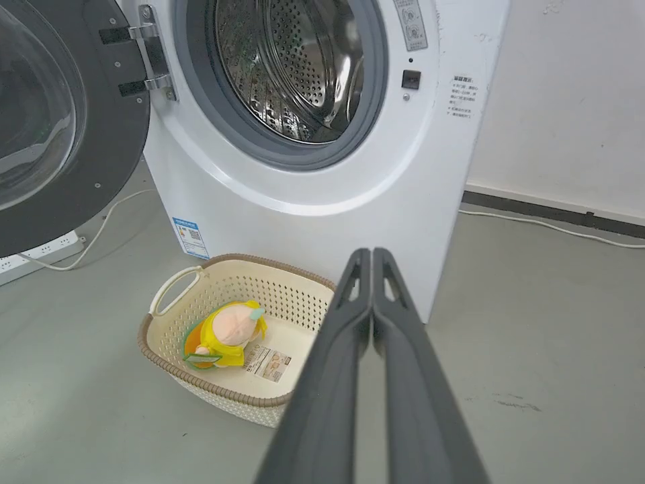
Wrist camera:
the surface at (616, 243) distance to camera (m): 0.838
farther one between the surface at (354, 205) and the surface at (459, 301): surface at (459, 301)
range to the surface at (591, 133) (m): 0.764
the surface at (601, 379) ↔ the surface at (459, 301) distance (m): 0.305
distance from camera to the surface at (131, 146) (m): 0.576
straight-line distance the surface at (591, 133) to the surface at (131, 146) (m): 1.033
